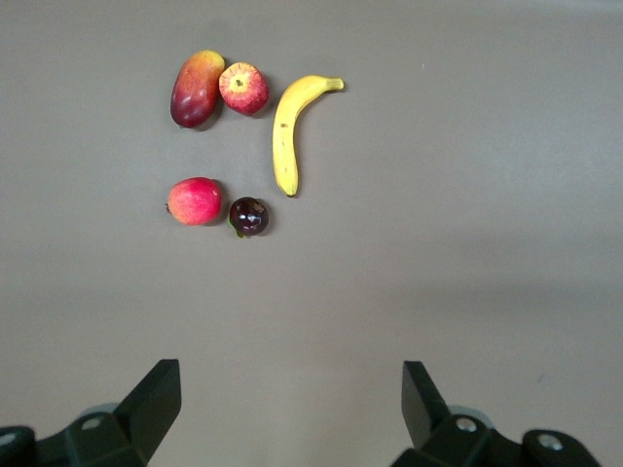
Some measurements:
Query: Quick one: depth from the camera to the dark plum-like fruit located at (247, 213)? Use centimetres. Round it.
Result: 57 centimetres.
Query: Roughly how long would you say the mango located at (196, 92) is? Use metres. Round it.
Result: 0.12 metres.
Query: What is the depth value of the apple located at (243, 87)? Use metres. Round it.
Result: 0.54 metres.
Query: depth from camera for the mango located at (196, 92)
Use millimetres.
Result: 552 millimetres.
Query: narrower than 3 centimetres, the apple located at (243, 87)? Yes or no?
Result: No.
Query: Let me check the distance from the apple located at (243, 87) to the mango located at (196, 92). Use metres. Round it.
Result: 0.07 metres.
